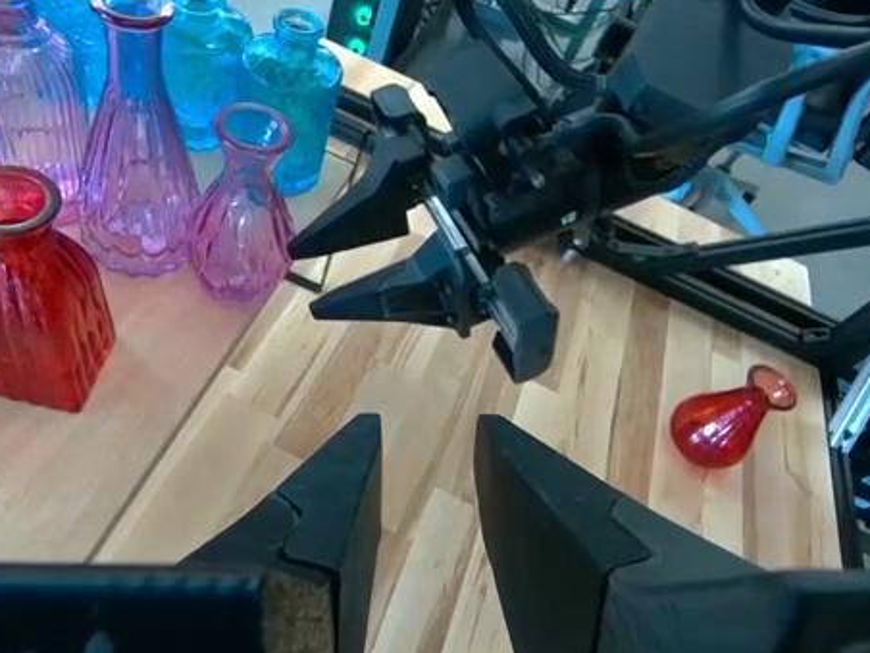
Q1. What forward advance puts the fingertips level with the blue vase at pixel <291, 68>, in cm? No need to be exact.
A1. Estimated 30 cm.

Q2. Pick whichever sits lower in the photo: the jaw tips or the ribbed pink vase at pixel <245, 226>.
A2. The jaw tips are lower in the photo.

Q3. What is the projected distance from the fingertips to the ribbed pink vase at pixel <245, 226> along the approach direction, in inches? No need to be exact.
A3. Looks like 9 in.

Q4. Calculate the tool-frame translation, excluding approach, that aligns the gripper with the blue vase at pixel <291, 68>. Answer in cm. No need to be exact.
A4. It's 6 cm left and 8 cm up in the gripper's frame.

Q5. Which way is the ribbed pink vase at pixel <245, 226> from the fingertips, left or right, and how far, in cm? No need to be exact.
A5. Best guess: 8 cm left.

